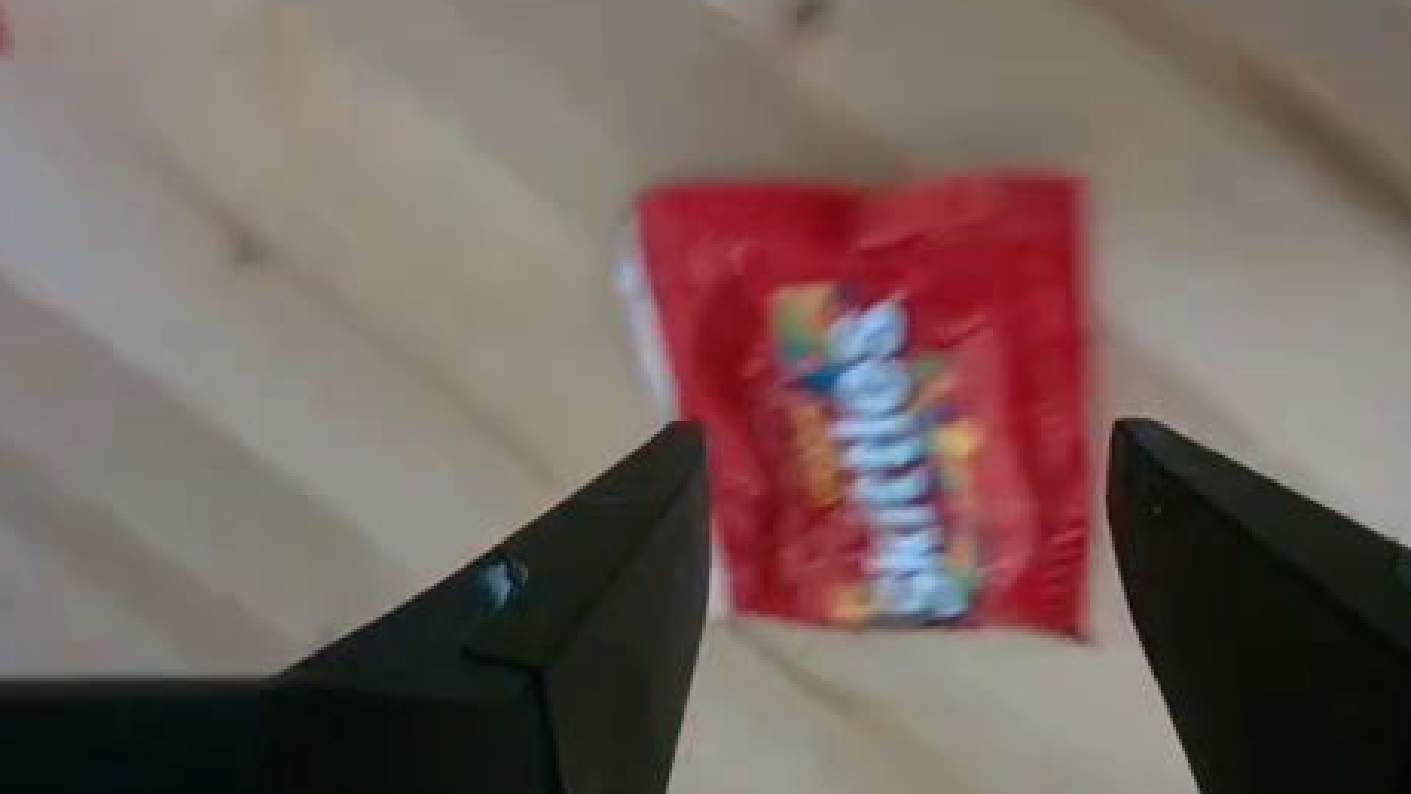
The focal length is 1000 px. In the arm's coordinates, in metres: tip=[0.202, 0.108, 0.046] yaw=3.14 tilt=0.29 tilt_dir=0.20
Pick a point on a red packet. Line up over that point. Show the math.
Red packet: at (862, 313)
Going straight down, the gripper lands at: (1000, 306)
Gap right in the picture ≈ -0.022 m
Gap up in the picture ≈ -0.004 m
Picture right, in the arm's axes = (cos(yaw), sin(yaw)) = (cos(3.14), sin(3.14)) = (-1.000, 0.002)
Picture up, in the arm's axes = (-sin(yaw), cos(yaw)) = (-0.002, -1.000)
Move = gap right * picture right + gap up * picture up = -0.022 * (-1.000, 0.002) + (-0.004) * (-0.002, -1.000) = (0.022, 0.004) m
Target = tip + move = (0.202, 0.108) + (0.022, 0.004) = (0.224, 0.112) m
Distance to move = sqrt(0.022^2 + 0.004^2) = 0.022 m
Already lined up (within 0.02 m)? 0.022 >= 0.02, so no
